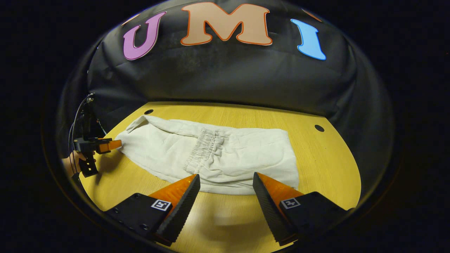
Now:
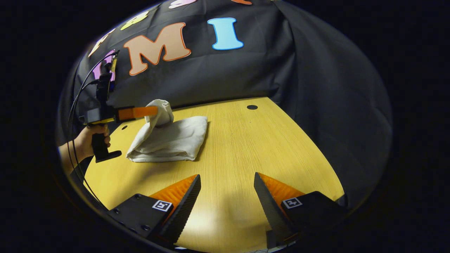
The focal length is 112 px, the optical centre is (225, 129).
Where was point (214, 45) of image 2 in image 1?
[299, 47]
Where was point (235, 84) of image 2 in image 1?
[308, 96]
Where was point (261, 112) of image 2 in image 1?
[329, 138]
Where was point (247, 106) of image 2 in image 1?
[315, 126]
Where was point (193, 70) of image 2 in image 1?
[273, 65]
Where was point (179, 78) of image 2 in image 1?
[252, 68]
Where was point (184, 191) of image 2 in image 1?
on the gripper
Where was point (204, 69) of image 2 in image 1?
[285, 68]
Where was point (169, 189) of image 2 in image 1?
on the gripper
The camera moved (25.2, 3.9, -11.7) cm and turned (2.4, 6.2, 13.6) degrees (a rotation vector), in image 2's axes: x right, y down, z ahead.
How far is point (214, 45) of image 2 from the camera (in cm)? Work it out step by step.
Same point in image 1: (299, 47)
Lens distortion: too large to triangulate
Depth ≈ 43.3 cm
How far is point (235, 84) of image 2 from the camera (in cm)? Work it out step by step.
Same point in image 1: (308, 96)
Lens distortion: too large to triangulate
Depth ≈ 58.9 cm
